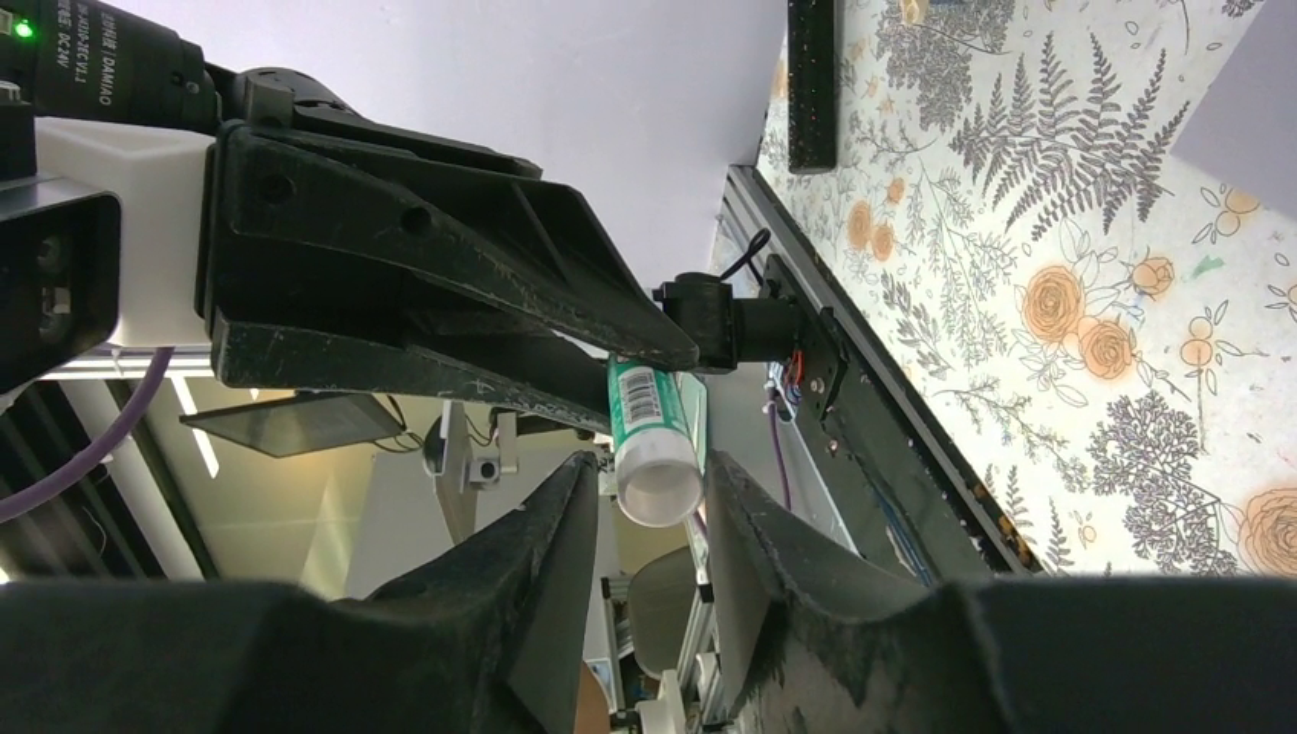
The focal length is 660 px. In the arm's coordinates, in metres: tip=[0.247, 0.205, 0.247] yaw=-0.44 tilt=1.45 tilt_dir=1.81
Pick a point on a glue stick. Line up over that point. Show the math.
Glue stick: pixel (659, 477)
Where the gripper would land: (651, 455)
Error right in the picture ≈ 0.002 m
Error up in the picture ≈ -0.005 m
Picture right, in the arm's axes = (cos(yaw), sin(yaw)) = (cos(-0.44), sin(-0.44)) = (0.905, -0.426)
Picture up, in the arm's axes = (-sin(yaw), cos(yaw)) = (0.426, 0.905)
Move = error right × picture right + error up × picture up = 0.002 × (0.905, -0.426) + (-0.005) × (0.426, 0.905) = (0.000, -0.005) m
New position = tip + move = (0.247, 0.205) + (0.000, -0.005) = (0.247, 0.200) m
Distance to move = √(0.000² + (-0.005)²) = 0.005 m
Lined up already (within 0.02 m)? 0.005 < 0.02, so yes
